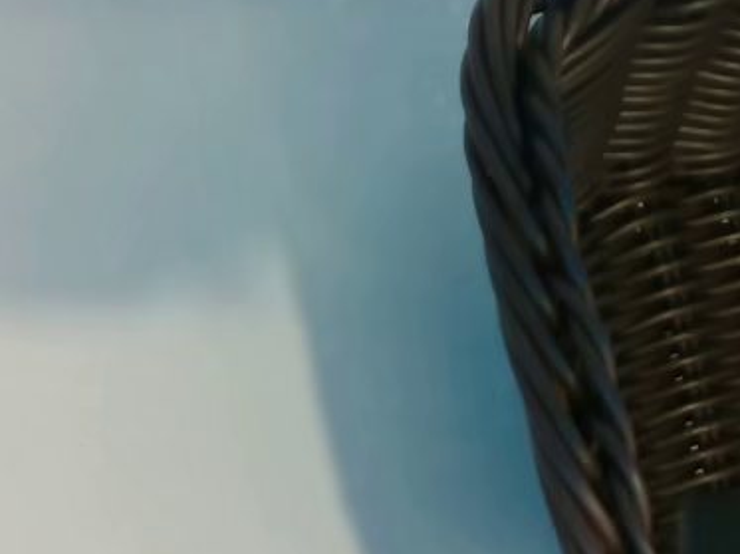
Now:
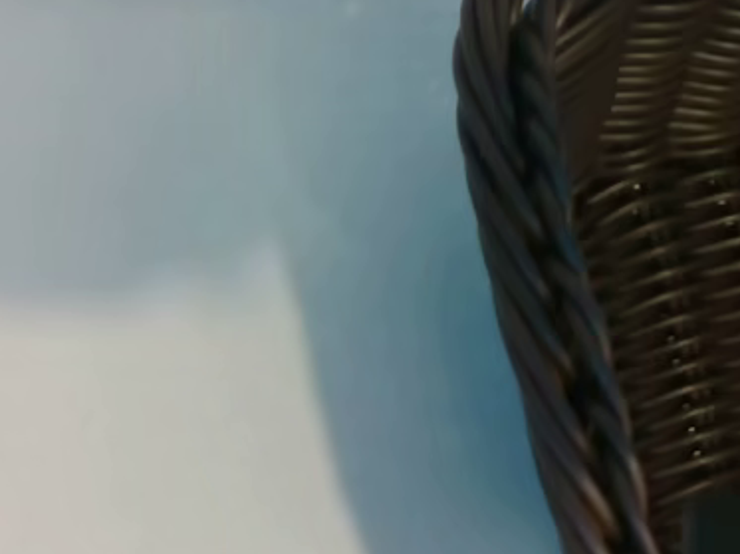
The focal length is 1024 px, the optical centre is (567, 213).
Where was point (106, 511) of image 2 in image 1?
[109, 525]
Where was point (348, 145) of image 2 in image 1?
[354, 161]
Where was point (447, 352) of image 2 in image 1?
[451, 368]
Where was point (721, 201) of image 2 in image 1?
[725, 219]
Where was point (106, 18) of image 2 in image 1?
[116, 34]
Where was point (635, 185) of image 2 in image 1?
[639, 203]
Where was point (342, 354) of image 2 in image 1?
[346, 369]
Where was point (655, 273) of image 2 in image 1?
[659, 290]
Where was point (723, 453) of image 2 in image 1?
[726, 471]
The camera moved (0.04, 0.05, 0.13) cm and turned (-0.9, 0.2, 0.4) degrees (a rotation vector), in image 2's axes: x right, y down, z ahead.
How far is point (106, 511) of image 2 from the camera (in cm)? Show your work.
Same point in image 1: (109, 525)
Lens distortion: small
Corrected for the turn = (109, 525) rotated by (0.9, -0.2, -0.4) degrees = (109, 511)
Shift in x = 109 - 106 = 3 px, too small to triangulate
Depth ≈ 27.8 cm
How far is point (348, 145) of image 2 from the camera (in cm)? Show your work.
Same point in image 1: (354, 161)
Lens distortion: small
Corrected for the turn = (354, 161) rotated by (0.9, -0.2, -0.4) degrees = (350, 146)
Shift in x = 350 - 348 = 2 px, too small to triangulate
Depth ≈ 30.1 cm
